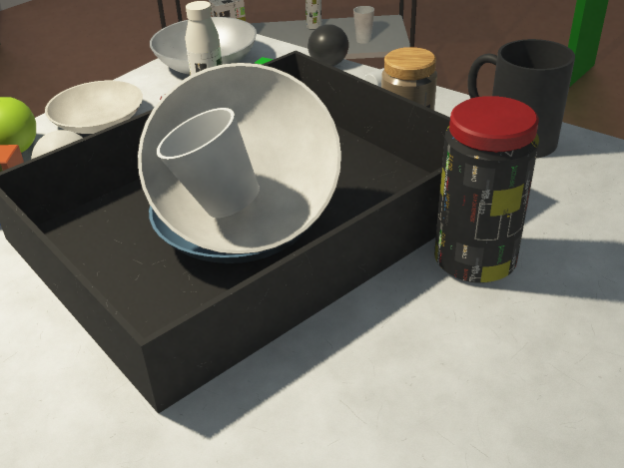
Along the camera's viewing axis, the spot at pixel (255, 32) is 102.8 cm out.
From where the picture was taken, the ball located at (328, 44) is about 98.5 cm away.
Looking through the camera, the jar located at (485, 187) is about 59.5 cm away.
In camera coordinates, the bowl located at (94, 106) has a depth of 95.2 cm.
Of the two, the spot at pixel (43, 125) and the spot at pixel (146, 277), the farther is the spot at pixel (43, 125).
